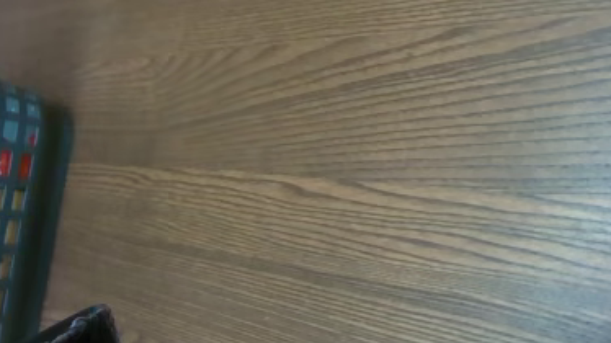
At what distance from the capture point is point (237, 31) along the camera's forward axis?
52.4 centimetres

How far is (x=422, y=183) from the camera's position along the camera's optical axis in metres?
0.38

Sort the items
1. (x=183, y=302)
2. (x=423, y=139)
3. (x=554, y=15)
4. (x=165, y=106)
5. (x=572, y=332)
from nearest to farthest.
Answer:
1. (x=572, y=332)
2. (x=554, y=15)
3. (x=423, y=139)
4. (x=183, y=302)
5. (x=165, y=106)

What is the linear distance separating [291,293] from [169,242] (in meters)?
0.16

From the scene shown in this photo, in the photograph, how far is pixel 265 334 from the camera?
0.45 m

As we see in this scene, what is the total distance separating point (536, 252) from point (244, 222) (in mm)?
254

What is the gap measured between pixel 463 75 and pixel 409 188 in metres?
0.09

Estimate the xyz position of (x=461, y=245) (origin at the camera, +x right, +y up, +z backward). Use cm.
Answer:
(10.7, -5.1, -35.6)

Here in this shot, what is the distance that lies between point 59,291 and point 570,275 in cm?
55.2

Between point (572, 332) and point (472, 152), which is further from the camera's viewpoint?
point (472, 152)

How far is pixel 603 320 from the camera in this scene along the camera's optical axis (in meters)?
0.30

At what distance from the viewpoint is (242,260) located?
1.568ft

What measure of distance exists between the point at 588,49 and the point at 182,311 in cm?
41.0

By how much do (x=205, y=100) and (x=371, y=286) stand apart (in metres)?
0.26

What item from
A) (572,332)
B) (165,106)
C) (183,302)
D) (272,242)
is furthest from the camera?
(165,106)

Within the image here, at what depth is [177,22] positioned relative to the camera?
0.58 metres

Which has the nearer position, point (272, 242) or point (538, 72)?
point (538, 72)

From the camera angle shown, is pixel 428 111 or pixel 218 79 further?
pixel 218 79

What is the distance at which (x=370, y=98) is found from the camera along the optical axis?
0.42m

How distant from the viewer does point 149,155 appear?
0.58 meters

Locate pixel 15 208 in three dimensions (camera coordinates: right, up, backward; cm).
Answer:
(-31.0, -3.8, -61.8)

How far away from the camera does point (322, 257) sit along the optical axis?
1.399 ft

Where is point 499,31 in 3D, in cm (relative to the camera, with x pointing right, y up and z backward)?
(13.8, 9.9, -35.8)
